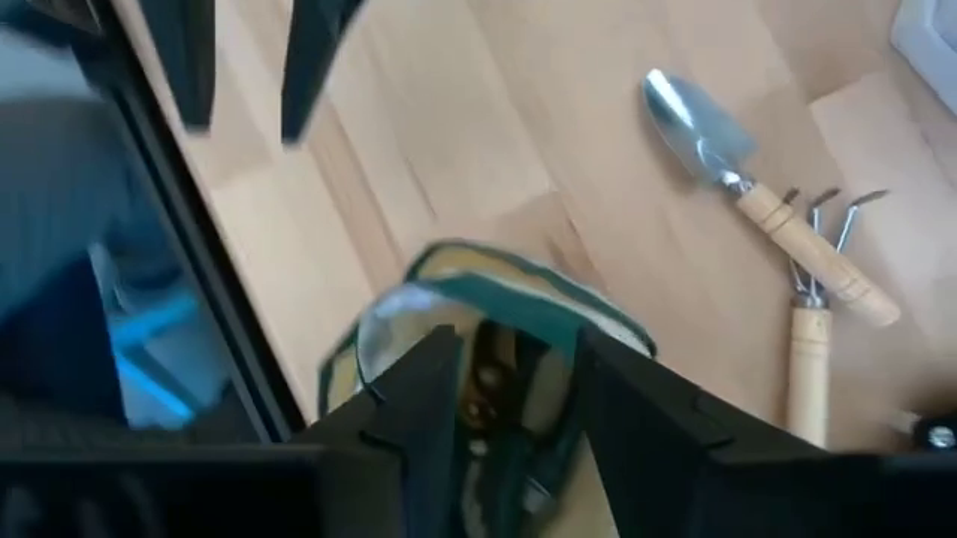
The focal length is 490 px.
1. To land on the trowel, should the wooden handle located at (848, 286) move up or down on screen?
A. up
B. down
A
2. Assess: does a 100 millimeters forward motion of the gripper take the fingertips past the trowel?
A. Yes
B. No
B
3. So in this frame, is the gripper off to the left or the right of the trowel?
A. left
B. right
A
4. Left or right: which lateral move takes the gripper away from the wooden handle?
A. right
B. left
B
